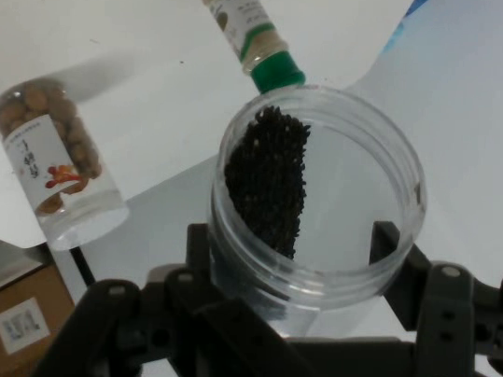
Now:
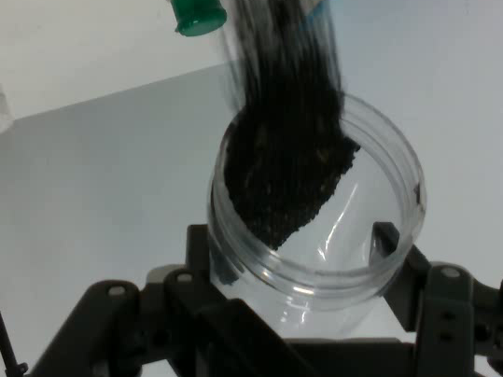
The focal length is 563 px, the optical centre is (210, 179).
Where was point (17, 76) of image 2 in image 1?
[125, 162]
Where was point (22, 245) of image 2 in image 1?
hidden
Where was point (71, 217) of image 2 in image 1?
hidden
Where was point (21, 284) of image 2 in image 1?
hidden
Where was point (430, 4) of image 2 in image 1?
out of view
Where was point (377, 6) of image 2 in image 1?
[460, 16]
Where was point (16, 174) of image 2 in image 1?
[137, 247]
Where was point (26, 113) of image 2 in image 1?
[138, 192]
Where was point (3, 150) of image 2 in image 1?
[122, 227]
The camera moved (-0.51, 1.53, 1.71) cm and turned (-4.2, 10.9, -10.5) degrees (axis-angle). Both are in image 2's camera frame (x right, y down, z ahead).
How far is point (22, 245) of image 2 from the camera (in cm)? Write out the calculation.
Match in image 1: hidden, so can't triangulate
Depth ≈ 109.9 cm
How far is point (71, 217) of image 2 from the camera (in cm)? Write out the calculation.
Match in image 1: hidden, so can't triangulate
Depth ≈ 109.5 cm
